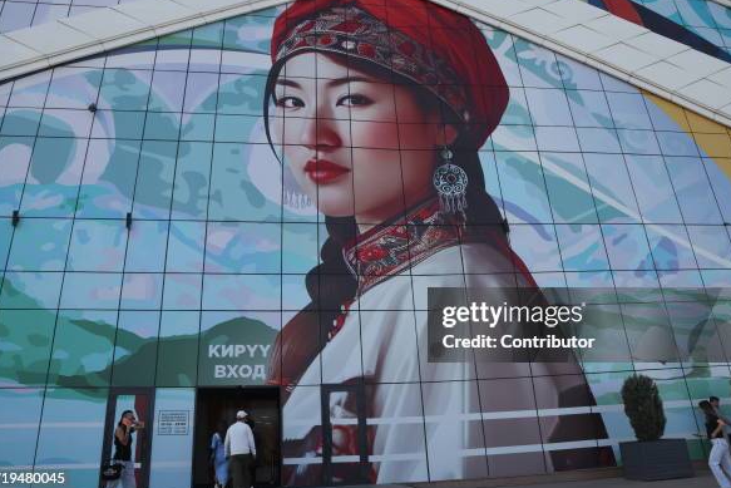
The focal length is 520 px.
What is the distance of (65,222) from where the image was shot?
14.1m

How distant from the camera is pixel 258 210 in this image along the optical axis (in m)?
15.0

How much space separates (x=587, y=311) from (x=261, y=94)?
38.9 feet

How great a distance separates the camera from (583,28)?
63.6 ft

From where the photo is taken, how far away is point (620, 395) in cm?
1408

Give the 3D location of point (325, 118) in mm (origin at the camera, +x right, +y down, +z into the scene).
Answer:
(-1266, -3951, 16420)

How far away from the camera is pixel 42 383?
12.4 metres

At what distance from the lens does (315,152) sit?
52.1 ft

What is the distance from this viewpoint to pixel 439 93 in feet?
57.0

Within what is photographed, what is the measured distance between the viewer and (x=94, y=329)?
13.1 m

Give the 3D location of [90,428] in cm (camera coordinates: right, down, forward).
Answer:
(-643, 432, 1220)

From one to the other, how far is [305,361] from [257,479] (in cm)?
334

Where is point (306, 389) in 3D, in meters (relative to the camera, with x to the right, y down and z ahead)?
(-1.49, 3.67, 13.21)

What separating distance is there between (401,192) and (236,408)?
25.3 feet

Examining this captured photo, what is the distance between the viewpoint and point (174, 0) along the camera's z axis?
17.7 meters

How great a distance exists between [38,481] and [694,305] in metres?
17.8

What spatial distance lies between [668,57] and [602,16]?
2.83 m

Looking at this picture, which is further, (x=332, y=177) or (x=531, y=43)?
(x=531, y=43)

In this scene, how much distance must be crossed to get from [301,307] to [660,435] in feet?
30.1
